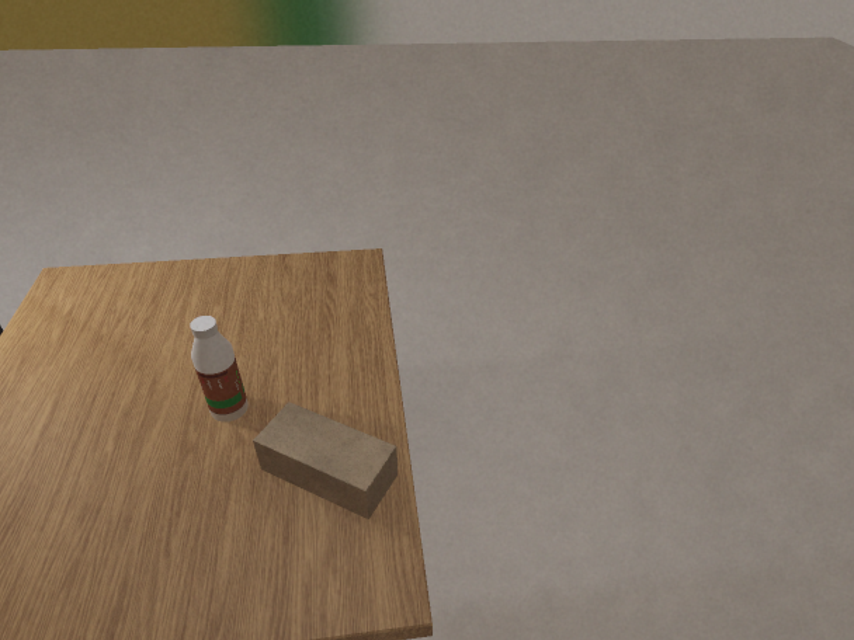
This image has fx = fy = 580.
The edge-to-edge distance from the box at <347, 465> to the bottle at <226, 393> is 8.1 cm.
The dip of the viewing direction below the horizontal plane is 40 degrees.
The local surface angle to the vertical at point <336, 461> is 90 degrees.
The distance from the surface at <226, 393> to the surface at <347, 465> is 20.8 cm.
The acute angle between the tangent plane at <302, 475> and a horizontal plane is 90 degrees.
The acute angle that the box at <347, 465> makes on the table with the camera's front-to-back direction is 64 degrees.
